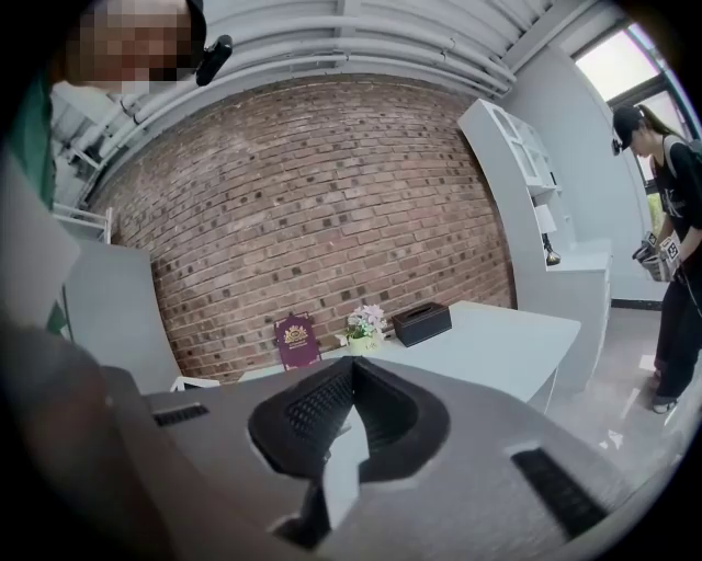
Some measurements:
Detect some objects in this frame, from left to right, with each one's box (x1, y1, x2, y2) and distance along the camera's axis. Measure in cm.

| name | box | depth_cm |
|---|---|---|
| maroon menu folder | [274, 313, 321, 370] | 62.9 |
| potted flower | [337, 305, 387, 356] | 61.1 |
| dark brown box | [393, 302, 452, 347] | 56.8 |

